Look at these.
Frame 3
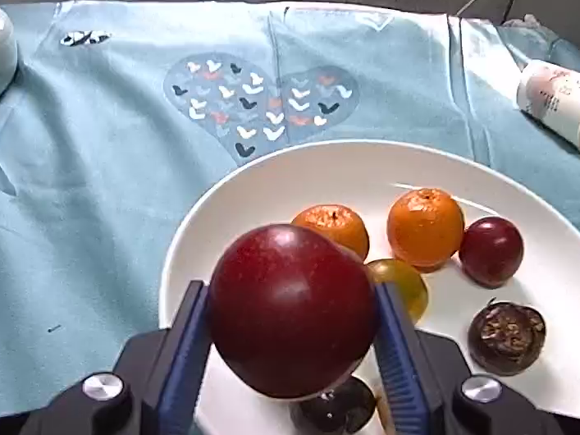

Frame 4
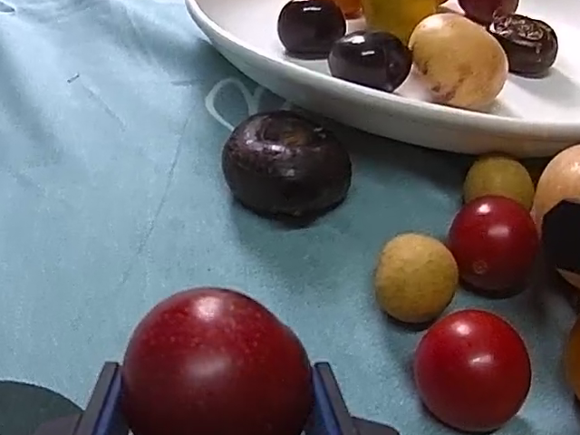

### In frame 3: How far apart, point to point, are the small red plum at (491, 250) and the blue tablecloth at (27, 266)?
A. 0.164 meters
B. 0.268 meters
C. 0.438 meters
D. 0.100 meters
B

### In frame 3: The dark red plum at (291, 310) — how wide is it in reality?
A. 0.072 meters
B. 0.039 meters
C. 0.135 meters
B

